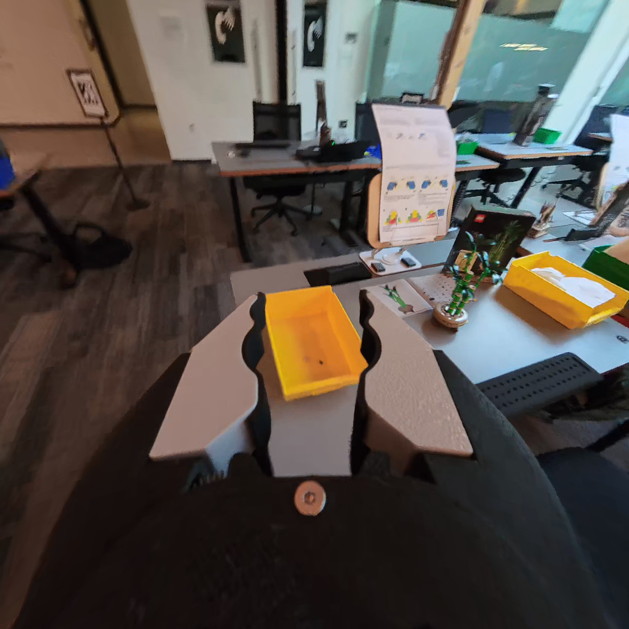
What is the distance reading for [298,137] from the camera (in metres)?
2.49

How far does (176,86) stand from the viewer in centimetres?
351.0

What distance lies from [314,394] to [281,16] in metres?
4.82

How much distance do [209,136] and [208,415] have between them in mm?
5009

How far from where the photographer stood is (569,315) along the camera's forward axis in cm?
84.8

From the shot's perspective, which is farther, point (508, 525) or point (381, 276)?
point (381, 276)

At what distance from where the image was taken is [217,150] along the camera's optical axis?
6.524 ft

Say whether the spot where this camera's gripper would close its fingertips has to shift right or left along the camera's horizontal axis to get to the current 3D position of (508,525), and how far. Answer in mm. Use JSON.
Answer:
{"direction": "right", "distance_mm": 38}

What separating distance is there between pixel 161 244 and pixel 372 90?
4.02 metres

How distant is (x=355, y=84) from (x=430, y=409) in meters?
5.52

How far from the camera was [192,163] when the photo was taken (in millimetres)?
4172

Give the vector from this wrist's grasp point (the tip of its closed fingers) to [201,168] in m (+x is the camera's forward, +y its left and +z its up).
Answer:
(3.880, 1.723, 2.222)

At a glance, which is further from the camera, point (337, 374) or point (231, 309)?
point (231, 309)

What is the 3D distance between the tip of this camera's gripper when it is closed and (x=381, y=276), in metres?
0.93

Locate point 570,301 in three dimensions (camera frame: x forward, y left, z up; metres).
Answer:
(0.832, -0.807, 0.042)

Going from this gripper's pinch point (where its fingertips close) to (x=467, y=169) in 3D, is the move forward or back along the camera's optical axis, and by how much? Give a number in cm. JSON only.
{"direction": "forward", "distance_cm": 213.5}

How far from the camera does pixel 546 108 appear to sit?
243.7 cm

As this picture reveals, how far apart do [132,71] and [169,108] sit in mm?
2404

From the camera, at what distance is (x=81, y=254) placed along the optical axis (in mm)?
1996

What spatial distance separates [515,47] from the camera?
159.87 inches

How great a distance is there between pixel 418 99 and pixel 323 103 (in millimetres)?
1247

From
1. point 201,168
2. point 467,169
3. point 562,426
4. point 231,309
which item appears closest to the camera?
point 562,426

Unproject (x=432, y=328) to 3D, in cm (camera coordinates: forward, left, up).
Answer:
(83.4, -37.2, -4.3)

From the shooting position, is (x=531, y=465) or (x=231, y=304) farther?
(x=231, y=304)

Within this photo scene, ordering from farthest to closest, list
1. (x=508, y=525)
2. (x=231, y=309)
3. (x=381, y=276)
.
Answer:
(x=231, y=309), (x=381, y=276), (x=508, y=525)

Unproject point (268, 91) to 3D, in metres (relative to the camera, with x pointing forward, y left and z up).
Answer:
(3.834, 0.673, 3.234)

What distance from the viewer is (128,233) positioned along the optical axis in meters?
2.53
